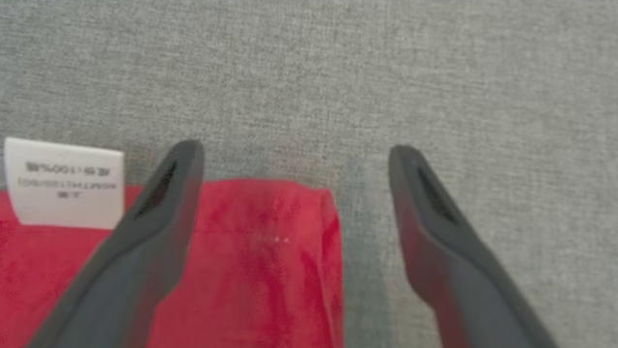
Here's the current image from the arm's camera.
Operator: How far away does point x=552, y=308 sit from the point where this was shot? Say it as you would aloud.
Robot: fourteen centimetres
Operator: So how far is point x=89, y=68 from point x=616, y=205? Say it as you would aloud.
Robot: seventeen centimetres
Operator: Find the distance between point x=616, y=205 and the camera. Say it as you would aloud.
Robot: fifteen centimetres
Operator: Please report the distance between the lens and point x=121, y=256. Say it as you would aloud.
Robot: eight centimetres
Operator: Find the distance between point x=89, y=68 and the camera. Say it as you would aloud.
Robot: fourteen centimetres
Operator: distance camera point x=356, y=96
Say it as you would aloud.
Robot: fourteen centimetres
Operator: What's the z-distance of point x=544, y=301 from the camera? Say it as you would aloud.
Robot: fourteen centimetres
